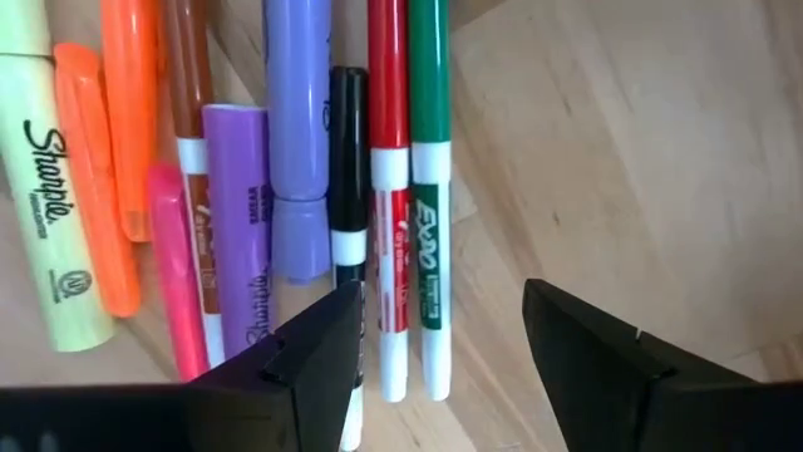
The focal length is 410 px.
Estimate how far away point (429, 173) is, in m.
0.116
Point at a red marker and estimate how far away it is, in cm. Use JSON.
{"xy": [388, 176], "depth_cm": 11.8}
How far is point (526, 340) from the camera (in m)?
0.141
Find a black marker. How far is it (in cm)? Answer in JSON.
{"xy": [345, 176], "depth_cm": 12.3}
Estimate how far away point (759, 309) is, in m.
0.131
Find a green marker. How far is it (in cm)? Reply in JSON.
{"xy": [428, 176], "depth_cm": 11.7}
